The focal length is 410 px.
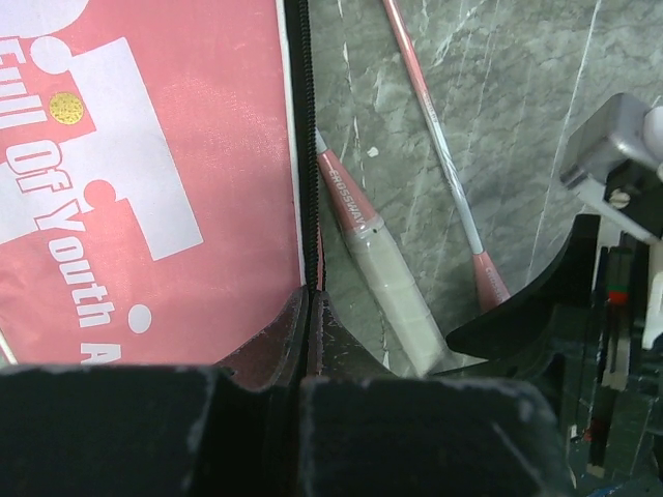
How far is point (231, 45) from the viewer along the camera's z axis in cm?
19.0

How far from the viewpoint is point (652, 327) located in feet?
0.455

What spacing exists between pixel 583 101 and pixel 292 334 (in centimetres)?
29.5

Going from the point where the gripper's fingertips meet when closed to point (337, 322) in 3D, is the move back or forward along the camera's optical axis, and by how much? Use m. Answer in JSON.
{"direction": "back", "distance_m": 0.041}

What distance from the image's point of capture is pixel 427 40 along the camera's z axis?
0.787ft

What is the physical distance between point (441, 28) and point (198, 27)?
14.3 centimetres

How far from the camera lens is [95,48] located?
181mm

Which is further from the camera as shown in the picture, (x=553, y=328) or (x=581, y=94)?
(x=581, y=94)

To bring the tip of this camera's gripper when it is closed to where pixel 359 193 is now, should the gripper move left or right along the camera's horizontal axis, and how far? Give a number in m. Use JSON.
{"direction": "right", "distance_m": 0.022}

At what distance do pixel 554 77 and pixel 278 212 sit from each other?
21.7 centimetres

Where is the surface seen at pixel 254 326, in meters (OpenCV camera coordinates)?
(-0.040, 0.039, 0.212)

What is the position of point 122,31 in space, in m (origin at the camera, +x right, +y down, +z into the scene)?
(-0.094, -0.099, 0.182)

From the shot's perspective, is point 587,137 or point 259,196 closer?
point 587,137

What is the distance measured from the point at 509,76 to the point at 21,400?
0.978 ft

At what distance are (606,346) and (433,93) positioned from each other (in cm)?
17.0

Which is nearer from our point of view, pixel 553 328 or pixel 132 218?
pixel 553 328

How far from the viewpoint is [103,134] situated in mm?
193

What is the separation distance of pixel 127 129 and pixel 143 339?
0.345ft

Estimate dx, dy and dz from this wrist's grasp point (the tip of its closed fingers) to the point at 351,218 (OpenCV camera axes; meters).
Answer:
(0.018, -0.035, 0.070)

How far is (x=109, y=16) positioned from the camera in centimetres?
17.8

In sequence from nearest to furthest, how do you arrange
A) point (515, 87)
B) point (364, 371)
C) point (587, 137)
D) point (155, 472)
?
1. point (155, 472)
2. point (364, 371)
3. point (587, 137)
4. point (515, 87)

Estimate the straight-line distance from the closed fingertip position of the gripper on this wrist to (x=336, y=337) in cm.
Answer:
5.2

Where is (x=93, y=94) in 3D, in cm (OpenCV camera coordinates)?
(-11.1, -7.3, 18.8)

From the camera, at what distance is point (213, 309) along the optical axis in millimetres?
210

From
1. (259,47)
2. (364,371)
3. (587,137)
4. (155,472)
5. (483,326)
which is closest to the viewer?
(155,472)

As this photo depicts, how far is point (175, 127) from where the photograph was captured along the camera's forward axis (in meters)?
0.195

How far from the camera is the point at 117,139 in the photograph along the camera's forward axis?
0.636ft
